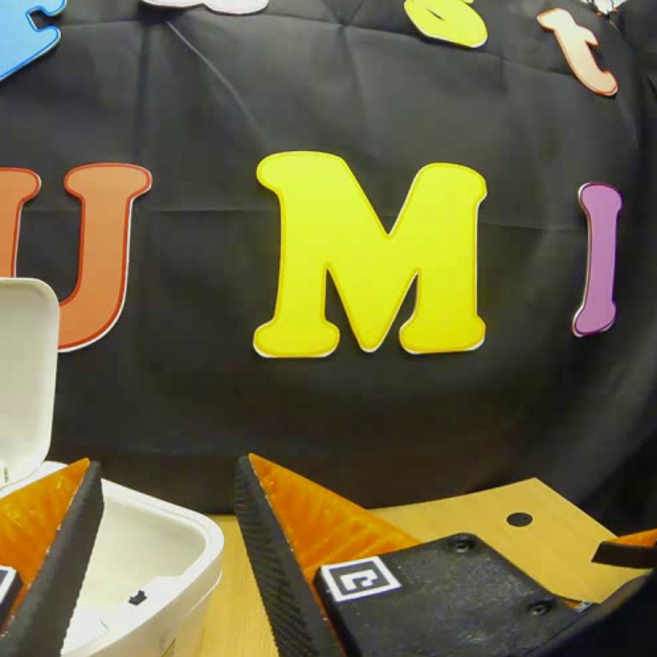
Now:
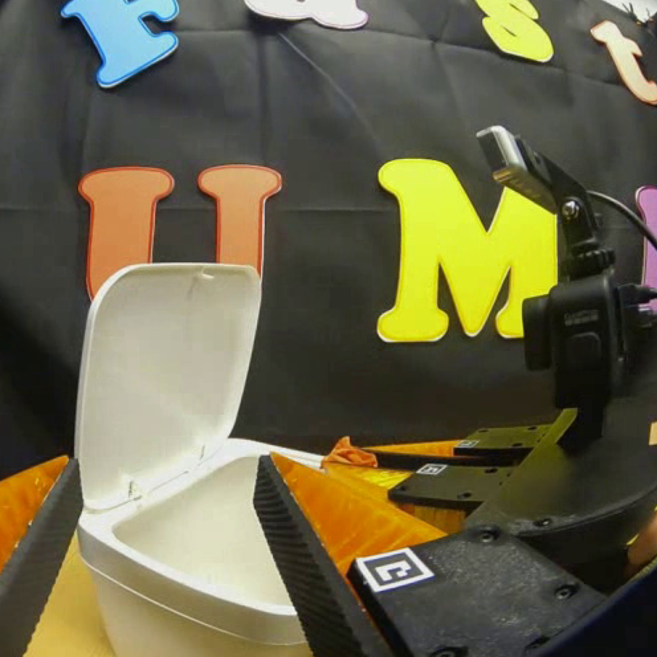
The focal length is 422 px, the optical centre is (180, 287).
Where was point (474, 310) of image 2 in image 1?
[372, 322]
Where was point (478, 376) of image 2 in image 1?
[378, 395]
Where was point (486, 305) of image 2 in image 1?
[387, 316]
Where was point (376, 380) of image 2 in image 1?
[255, 399]
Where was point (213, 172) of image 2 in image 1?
[81, 172]
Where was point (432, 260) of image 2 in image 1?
[319, 265]
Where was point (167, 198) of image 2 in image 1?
[34, 199]
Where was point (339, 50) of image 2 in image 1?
[229, 37]
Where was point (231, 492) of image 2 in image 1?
hidden
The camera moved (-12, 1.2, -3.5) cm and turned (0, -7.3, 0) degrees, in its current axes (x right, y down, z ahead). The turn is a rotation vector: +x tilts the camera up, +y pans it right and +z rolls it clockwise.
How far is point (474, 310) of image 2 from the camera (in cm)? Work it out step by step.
Match in image 1: (372, 322)
Lens distortion: too large to triangulate
Depth by eye: about 52.5 cm
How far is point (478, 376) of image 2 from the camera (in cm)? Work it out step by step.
Match in image 1: (378, 395)
Lens distortion: too large to triangulate
Depth by eye: about 52.5 cm
